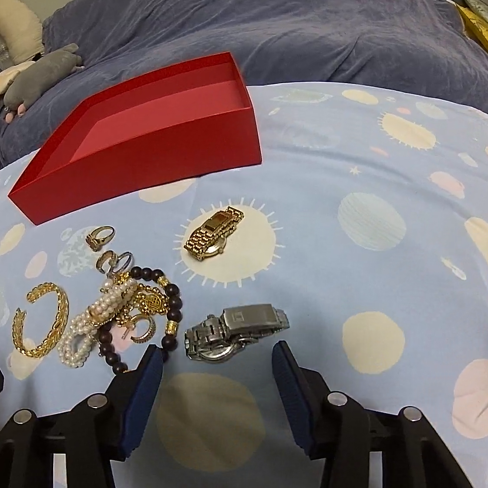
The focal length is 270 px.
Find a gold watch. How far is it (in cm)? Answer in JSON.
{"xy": [215, 233], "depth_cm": 16.0}
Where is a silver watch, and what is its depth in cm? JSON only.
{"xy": [237, 331], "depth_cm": 11.8}
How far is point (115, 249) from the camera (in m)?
0.18
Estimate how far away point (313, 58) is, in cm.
50.0
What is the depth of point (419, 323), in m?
0.11
